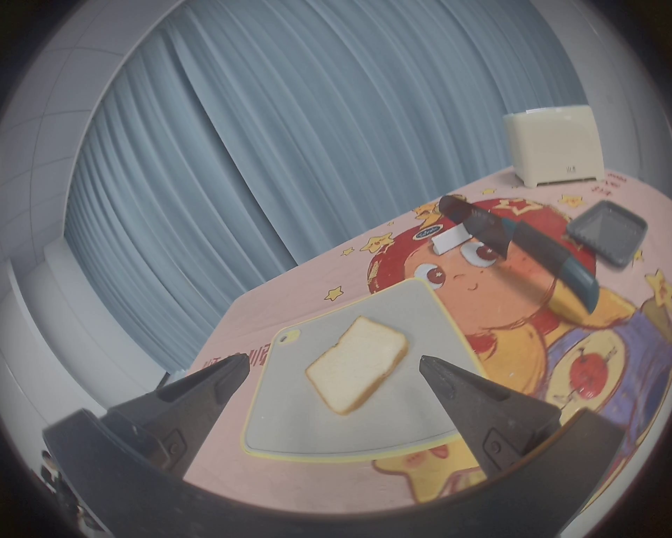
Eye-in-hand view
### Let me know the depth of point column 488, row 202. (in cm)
30.0 cm

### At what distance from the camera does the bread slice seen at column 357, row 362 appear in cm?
17.4 cm

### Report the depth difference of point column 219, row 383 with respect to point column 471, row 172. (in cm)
-77.0 cm

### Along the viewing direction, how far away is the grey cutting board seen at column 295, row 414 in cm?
15.9 cm

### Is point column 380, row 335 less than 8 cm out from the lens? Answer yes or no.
no

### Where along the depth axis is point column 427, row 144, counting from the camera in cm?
77.5 cm

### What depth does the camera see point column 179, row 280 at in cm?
116.3 cm

